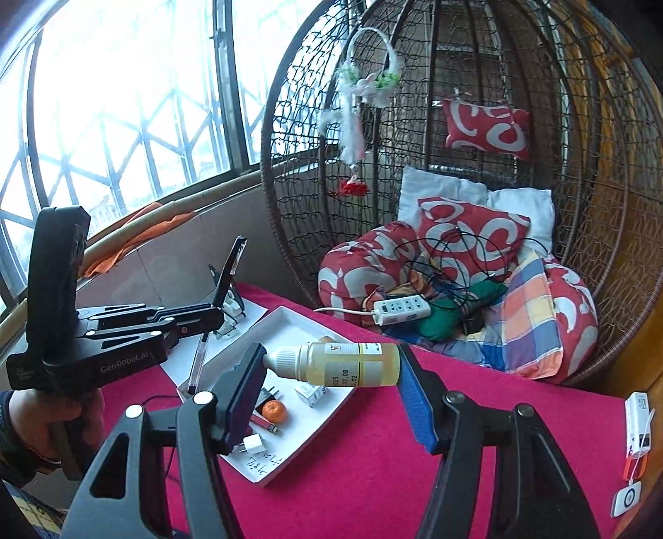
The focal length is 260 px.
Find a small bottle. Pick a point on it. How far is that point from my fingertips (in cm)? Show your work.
Where the fingertips would meet: pixel (331, 350), depth ≈ 12.9 cm
Small bottle: pixel (318, 363), depth ≈ 10.1 cm
Forward = object depth − fingertip depth = 10.1 − 12.9 = -2.8 cm
Right of the fingertips ≈ -0.5 cm
Down from the fingertips ≈ -0.2 cm
Total distance = √(forward² + right² + down²) = √((-2.8)² + (-0.5)² + (-0.2)²) = 2.9 cm
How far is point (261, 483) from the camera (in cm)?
27.3
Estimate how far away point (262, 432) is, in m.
0.364
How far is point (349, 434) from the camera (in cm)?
35.4
